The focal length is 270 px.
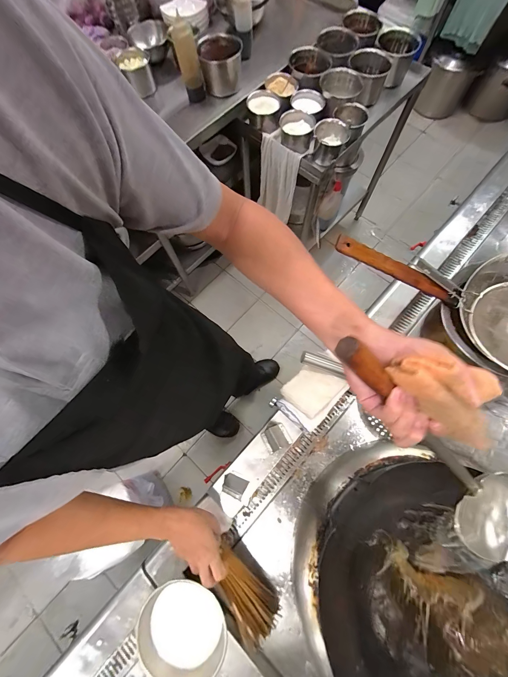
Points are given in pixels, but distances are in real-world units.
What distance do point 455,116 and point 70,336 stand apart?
9.125ft

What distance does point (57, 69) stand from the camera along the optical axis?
0.538 feet

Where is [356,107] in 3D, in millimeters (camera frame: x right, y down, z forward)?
(349, -787, 936)

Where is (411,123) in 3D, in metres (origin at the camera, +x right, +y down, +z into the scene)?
(1.163, -1.587, 2.025)

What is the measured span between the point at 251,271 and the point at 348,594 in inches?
22.69

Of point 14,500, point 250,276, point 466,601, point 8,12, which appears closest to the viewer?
point 8,12

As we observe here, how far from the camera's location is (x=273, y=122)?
95.1 centimetres

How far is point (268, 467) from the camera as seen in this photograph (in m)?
0.660

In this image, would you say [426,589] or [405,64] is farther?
[405,64]

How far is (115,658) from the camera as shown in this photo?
606mm

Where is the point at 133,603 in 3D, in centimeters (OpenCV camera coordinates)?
(-25.9, 56.9, 59.0)

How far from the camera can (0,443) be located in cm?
18.5

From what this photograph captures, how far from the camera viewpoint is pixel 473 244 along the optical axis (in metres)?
0.880

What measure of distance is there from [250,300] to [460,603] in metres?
1.459

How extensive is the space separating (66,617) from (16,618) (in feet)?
0.821

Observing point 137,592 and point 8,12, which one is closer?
point 8,12

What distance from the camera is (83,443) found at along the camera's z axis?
23.6cm

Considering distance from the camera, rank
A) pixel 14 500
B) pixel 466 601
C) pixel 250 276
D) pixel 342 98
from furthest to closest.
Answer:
pixel 342 98, pixel 466 601, pixel 250 276, pixel 14 500

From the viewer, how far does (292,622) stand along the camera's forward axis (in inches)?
24.02

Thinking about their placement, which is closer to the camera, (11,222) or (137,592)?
(11,222)

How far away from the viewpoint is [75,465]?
0.245 metres

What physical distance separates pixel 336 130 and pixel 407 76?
1.585 feet

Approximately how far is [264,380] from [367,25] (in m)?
1.544
